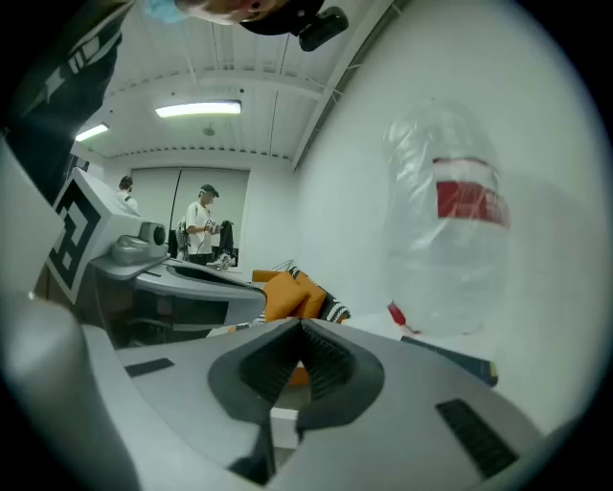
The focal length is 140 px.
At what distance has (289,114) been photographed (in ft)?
5.707

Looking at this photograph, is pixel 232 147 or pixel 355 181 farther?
pixel 232 147

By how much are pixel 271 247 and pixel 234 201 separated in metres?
1.355

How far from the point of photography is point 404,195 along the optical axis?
1.742ft

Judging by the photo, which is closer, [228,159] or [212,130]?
[212,130]

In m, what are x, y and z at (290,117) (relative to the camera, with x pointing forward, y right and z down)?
(1.800, -0.231, -1.986)

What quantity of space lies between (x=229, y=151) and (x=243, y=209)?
4.737 feet

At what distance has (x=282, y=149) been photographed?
8.780 ft

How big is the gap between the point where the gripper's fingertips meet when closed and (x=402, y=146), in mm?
814

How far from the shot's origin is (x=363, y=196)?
2.722 ft

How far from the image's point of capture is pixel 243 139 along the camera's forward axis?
2.321 metres

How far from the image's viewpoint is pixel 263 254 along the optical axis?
287.2 cm

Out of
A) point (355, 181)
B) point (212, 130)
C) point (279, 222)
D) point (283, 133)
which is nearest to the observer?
point (355, 181)

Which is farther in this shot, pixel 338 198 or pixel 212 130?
pixel 212 130

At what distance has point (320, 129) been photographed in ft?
6.067

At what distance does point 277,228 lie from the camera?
9.631ft

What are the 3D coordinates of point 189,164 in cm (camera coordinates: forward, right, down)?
(249.9, -266.3, -184.7)

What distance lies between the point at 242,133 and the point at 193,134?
102.9 centimetres

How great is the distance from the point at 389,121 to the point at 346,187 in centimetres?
54.3

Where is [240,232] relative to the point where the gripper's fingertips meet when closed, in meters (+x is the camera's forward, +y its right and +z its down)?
(2.696, -1.320, -0.311)

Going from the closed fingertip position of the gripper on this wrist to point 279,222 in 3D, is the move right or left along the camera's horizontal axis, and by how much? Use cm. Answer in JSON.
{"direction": "left", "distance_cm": 54.2}

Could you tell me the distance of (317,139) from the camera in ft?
6.336

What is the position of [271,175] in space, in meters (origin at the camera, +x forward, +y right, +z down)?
(2.960, -0.753, -1.553)

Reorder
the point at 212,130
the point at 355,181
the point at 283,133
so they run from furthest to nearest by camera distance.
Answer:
the point at 283,133 → the point at 212,130 → the point at 355,181

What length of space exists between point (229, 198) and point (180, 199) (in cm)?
120.1

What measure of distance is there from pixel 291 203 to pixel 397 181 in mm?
2634
